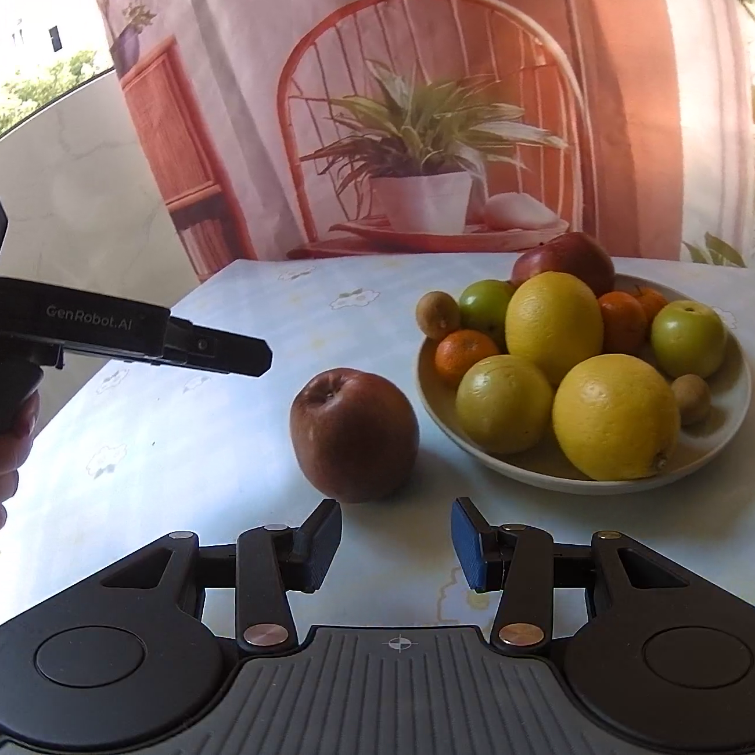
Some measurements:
distance from the fruit-heaped plate seen at <735, 373> to the round orange seen at <461, 349> is roughly 160 mm
The brown apple seen at <351, 423> is roughly 58 mm across.
Checking the round orange seen at <461, 349> against the brown apple seen at <351, 423>, the farther from the camera turns out to be the round orange.
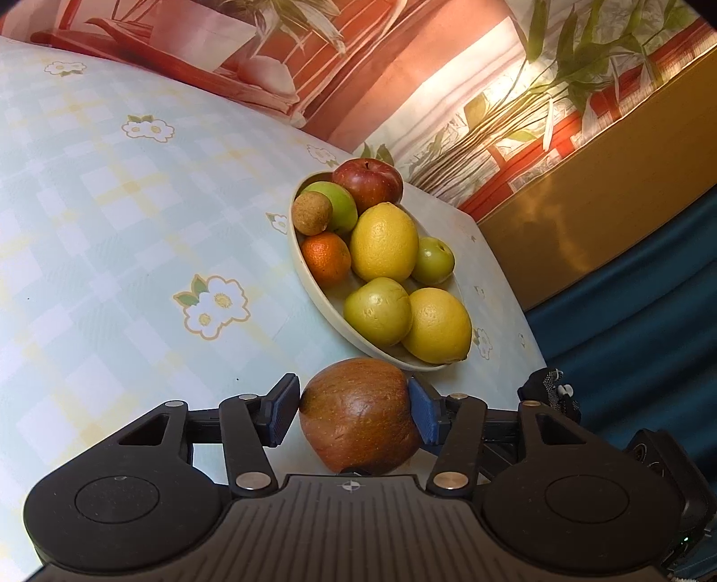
distance from the russet-brown round fruit seen at <354, 409> to the small brown fruit seen at <312, 211> is roughly 124 mm
The small brown fruit seen at <312, 211> is roughly 25 mm across.
Checking the small brown fruit seen at <312, 211> against the russet-brown round fruit seen at <354, 409>, the farther from the camera turns out to be the small brown fruit.
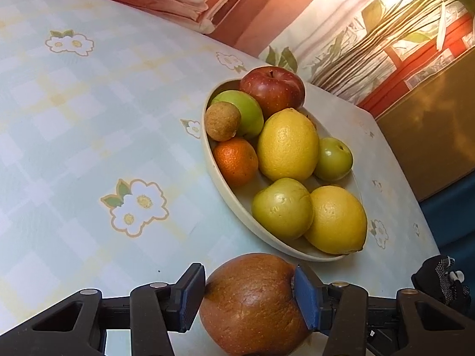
distance from the small brown fruit seen at <222, 117> to the russet-brown round fruit seen at <250, 313> is roughly 135 mm
Checking the red apple seen at <276, 88> against the russet-brown round fruit seen at <250, 313>, the farther from the camera turns out to be the red apple.
